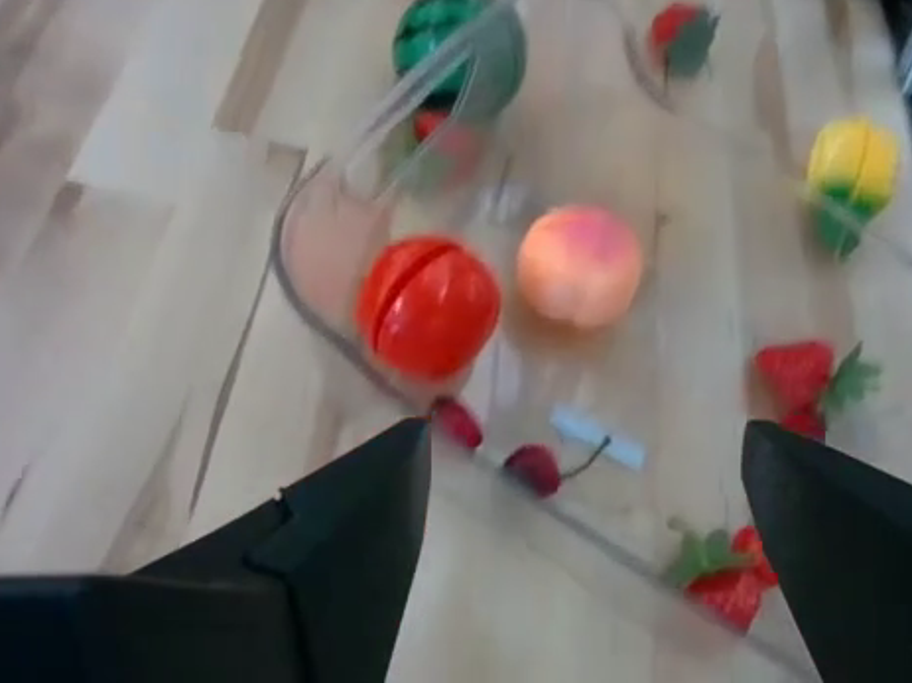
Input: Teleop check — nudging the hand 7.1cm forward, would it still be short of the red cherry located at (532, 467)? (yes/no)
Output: yes
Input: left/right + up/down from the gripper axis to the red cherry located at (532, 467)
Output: 1.0cm to the left, 7.3cm down
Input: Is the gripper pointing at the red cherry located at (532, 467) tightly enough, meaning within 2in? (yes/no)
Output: no
